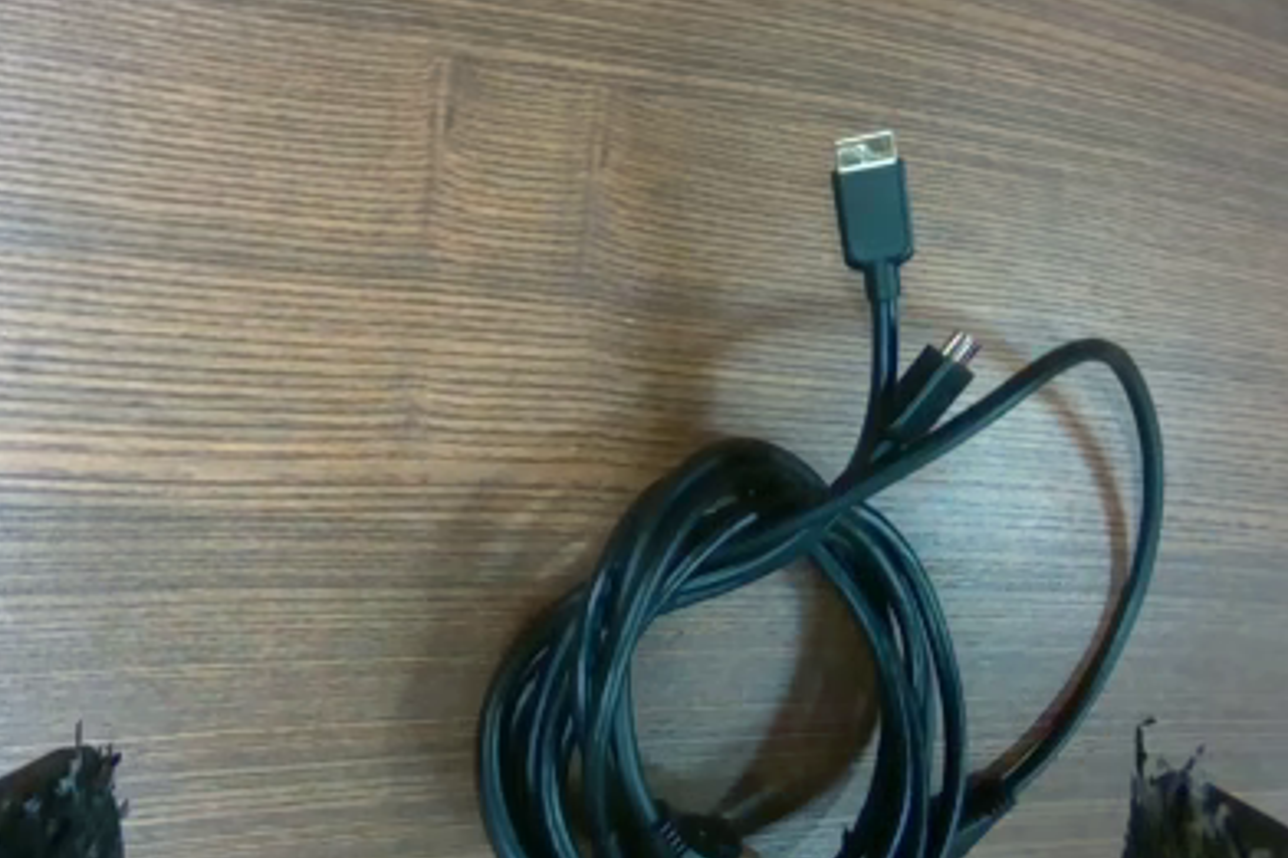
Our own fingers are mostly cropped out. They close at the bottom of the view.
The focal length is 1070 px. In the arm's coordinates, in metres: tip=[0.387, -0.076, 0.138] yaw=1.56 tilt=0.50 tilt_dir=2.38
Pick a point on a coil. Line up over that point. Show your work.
Coil: at (803, 718)
Where the gripper would land: (395, 525)
Offset right in the image ≈ 0.107 m
Offset up in the image ≈ -0.059 m
Image right, in the arm's axes = (cos(yaw), sin(yaw)) = (cos(1.56), sin(1.56)) = (0.011, 1.000)
Image up, in the arm's axes = (-sin(yaw), cos(yaw)) = (-1.000, 0.011)
Move = offset right * image right + offset up * image up = 0.107 * (0.011, 1.000) + (-0.059) * (-1.000, 0.011) = (0.060, 0.106) m
Target = tip + move = (0.387, -0.076) + (0.060, 0.106) = (0.447, 0.030) m
Distance to move = sqrt(0.060^2 + 0.106^2) = 0.122 m
Lined up before moving (within 0.02 m)? 0.122 >= 0.02, so no
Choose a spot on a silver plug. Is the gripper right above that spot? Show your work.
Silver plug: at (872, 175)
Where the gripper would land: (395, 525)
Offset right in the image ≈ 0.092 m
Offset up in the image ≈ 0.075 m
Image right, in the arm's axes = (cos(yaw), sin(yaw)) = (cos(1.56), sin(1.56)) = (0.011, 1.000)
Image up, in the arm's axes = (-sin(yaw), cos(yaw)) = (-1.000, 0.011)
Move = offset right * image right + offset up * image up = 0.092 * (0.011, 1.000) + 0.075 * (-1.000, 0.011) = (-0.074, 0.093) m
Target = tip + move = (0.387, -0.076) + (-0.074, 0.093) = (0.313, 0.017) m
Distance to move = sqrt((-0.074)^2 + 0.093^2) = 0.119 m
Lined up (within 0.02 m)? 0.119 >= 0.02, so no
